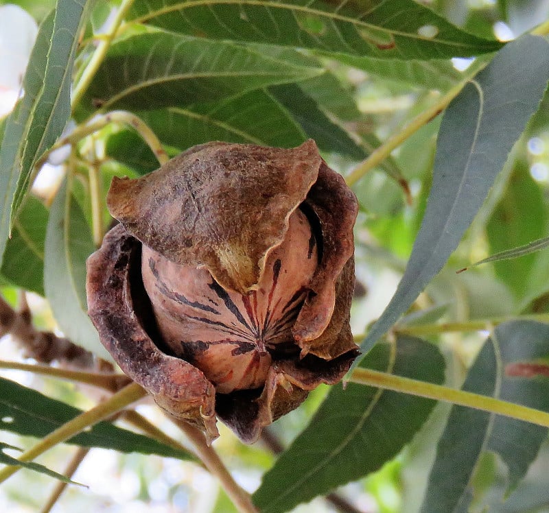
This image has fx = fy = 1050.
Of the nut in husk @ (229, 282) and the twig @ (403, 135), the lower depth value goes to the nut in husk.
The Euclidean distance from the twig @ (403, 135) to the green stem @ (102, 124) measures 1.8 inches.
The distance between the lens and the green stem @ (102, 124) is 6.4 inches.
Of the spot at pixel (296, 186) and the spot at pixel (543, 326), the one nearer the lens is the spot at pixel (296, 186).
